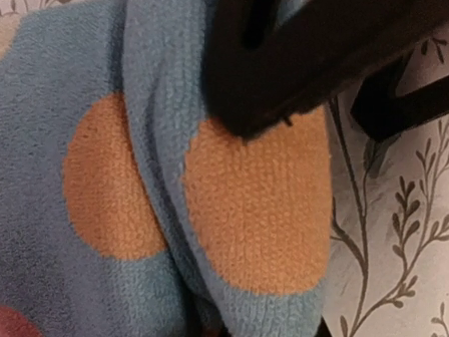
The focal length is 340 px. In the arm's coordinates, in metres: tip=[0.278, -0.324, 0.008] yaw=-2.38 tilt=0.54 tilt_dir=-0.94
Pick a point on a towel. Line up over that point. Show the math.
Towel: pixel (123, 231)
Spot straight below the gripper: (272, 300)
Offset right in the image: about -0.040 m
Offset up in the image: about 0.027 m
Image right, in the arm's axes = (cos(yaw), sin(yaw)) = (cos(-2.38), sin(-2.38)) = (-0.724, -0.690)
Image up, in the arm's axes = (-sin(yaw), cos(yaw)) = (0.690, -0.724)
Move = offset right * image right + offset up * image up = -0.040 * (-0.724, -0.690) + 0.027 * (0.690, -0.724) = (0.048, 0.008) m
New position = tip + move = (0.278, -0.324) + (0.048, 0.008) = (0.326, -0.316) m
Distance to move = sqrt(0.048^2 + 0.008^2) = 0.049 m
Already lined up (within 0.02 m)? 0.049 >= 0.02, so no
